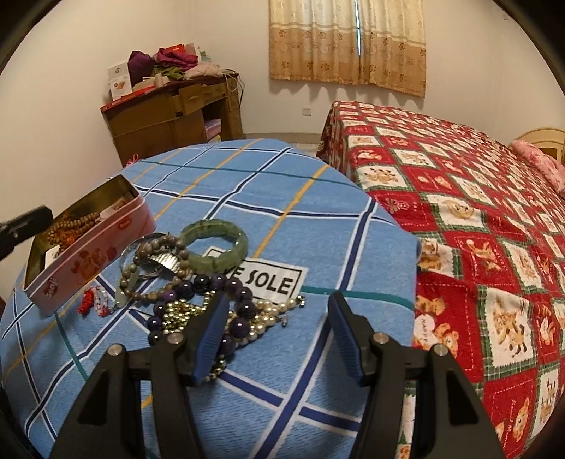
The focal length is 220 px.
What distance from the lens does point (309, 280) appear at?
15.4 cm

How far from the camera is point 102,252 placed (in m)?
0.181

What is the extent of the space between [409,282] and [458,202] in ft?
0.703

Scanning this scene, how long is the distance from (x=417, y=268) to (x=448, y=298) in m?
0.042

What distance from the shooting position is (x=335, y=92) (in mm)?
1655

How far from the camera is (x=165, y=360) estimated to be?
6.1cm

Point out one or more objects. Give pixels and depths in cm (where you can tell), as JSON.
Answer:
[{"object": "round table", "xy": [247, 177], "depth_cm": 28.3}, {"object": "red patterned cover", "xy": [477, 212]}, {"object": "open pink tin", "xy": [88, 261]}, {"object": "green jade bracelet", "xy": [215, 244]}]

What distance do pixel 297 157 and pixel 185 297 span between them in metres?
0.260

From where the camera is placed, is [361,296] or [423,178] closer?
[361,296]

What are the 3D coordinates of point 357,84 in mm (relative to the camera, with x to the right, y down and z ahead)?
(735, -1418, 1484)

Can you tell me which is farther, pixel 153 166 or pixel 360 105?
pixel 360 105

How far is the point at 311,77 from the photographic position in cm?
153.7

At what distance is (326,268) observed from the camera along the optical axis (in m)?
0.156

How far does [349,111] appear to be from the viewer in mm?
742

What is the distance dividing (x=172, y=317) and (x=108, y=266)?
13.4 centimetres

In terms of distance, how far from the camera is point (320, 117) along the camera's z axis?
187.2cm

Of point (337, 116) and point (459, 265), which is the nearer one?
point (459, 265)

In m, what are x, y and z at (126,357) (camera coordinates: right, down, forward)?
(-0.058, 0.046, 0.060)
